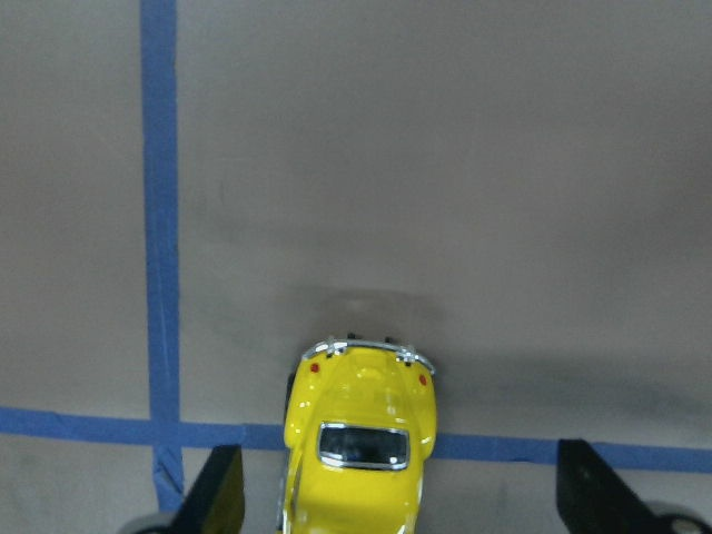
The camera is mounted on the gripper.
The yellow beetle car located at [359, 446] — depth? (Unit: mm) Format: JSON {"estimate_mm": 147}
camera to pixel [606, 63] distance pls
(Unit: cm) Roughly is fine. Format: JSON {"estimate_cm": 15}
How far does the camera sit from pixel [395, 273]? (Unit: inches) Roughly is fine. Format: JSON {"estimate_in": 7}
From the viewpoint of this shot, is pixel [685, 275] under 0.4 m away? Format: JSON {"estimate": true}
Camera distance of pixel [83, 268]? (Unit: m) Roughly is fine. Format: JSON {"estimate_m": 0.16}
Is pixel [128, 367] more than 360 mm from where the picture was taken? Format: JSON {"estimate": false}
